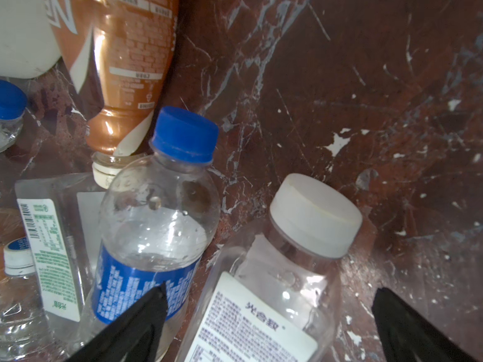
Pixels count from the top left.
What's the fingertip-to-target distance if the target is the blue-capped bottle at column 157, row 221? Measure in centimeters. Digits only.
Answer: 6.2
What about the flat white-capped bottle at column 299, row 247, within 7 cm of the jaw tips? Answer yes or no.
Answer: yes
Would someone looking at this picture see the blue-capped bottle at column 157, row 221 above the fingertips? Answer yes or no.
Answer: yes
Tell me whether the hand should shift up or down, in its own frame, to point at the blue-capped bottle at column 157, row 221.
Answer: up
